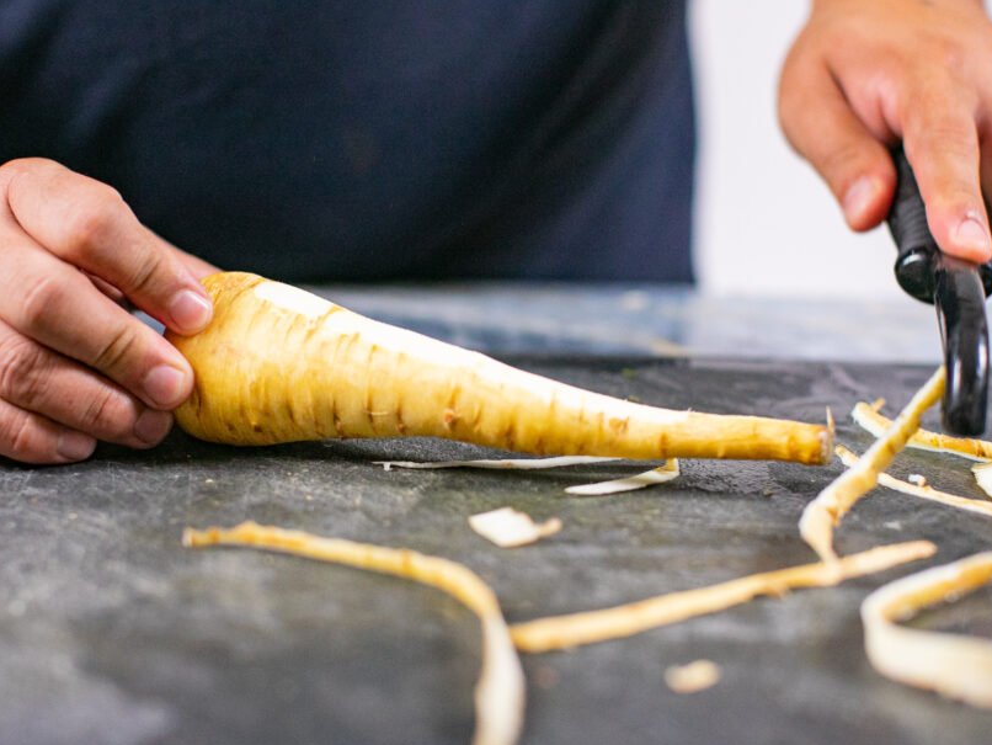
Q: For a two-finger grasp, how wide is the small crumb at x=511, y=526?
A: 0.013 m
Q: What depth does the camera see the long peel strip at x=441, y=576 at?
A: 0.484 m
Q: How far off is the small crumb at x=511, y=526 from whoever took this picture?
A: 0.530 m
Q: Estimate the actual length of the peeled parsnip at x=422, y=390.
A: 0.249 m
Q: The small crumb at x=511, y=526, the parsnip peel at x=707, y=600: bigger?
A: the parsnip peel
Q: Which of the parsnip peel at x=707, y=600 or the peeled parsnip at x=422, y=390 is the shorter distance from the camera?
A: the parsnip peel
